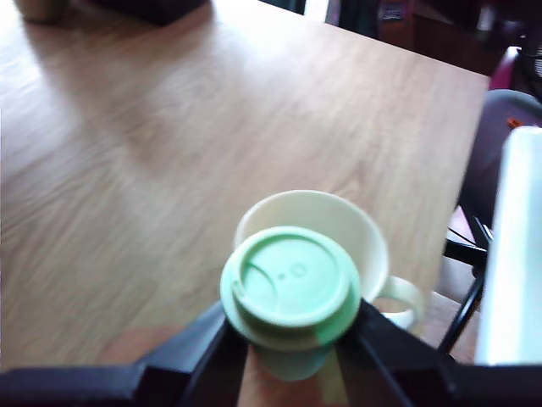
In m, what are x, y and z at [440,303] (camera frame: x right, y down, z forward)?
(0.500, 0.291, 1.134)

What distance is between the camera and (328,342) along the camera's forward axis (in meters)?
0.092

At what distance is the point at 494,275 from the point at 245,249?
0.914 ft

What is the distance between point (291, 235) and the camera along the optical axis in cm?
10.5

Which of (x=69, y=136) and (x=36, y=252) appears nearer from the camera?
(x=36, y=252)

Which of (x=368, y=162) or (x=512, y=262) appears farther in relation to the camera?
(x=368, y=162)

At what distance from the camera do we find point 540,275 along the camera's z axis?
0.302 metres

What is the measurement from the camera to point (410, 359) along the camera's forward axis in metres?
0.080

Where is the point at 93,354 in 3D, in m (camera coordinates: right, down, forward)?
(-0.108, 0.092, 0.236)

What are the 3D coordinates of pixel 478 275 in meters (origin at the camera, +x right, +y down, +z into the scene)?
(0.555, 0.190, 1.029)

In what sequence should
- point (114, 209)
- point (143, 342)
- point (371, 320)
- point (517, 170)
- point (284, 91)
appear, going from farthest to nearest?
1. point (284, 91)
2. point (517, 170)
3. point (114, 209)
4. point (143, 342)
5. point (371, 320)

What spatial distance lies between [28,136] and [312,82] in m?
0.294

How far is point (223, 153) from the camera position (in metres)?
0.358

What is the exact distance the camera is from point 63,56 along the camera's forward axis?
431mm

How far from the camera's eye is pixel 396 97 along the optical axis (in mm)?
441

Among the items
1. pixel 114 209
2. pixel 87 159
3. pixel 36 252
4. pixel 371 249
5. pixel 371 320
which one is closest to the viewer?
pixel 371 320

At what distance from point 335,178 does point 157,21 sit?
12.58 inches

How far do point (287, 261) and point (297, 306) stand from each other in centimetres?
1.3

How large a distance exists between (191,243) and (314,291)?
211 mm

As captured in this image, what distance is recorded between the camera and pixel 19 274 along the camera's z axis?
10.38 inches

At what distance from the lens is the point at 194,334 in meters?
0.094

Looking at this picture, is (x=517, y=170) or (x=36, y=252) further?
(x=517, y=170)

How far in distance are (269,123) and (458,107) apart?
221 millimetres
